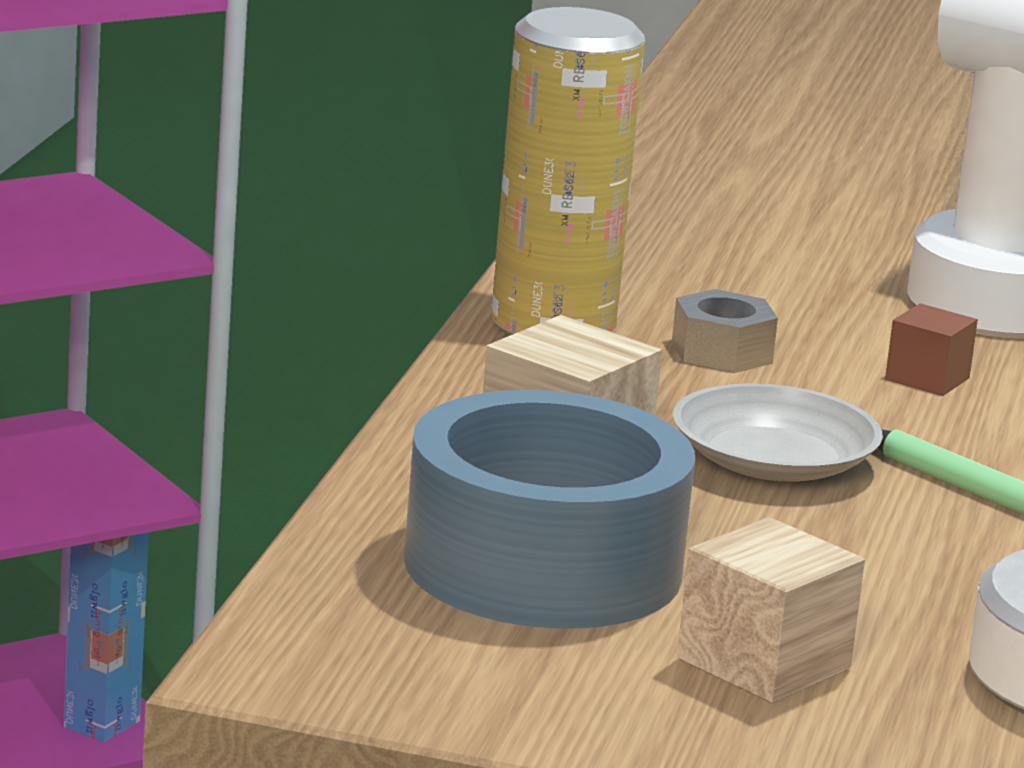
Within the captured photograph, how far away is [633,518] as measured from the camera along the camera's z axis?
120.8 cm

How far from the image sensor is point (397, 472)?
4.361 ft

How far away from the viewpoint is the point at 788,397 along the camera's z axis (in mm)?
1397

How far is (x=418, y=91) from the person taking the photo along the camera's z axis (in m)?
4.370

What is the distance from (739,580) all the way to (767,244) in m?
0.454

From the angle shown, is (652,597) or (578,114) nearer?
(652,597)

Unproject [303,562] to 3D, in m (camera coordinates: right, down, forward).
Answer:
(-0.074, 0.063, 1.248)

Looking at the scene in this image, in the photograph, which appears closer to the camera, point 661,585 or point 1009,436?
point 661,585

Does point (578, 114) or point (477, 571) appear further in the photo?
point (578, 114)

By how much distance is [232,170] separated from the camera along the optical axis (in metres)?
2.539

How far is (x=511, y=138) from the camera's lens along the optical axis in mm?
1442

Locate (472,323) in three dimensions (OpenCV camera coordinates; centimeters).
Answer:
(-1.7, -2.5, 148.2)

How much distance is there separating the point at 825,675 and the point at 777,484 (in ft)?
0.546

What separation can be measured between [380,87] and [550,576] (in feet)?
10.496

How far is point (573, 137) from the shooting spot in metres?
1.424

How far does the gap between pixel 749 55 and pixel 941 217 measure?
1.172 ft

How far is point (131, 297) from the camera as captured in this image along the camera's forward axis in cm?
362.8
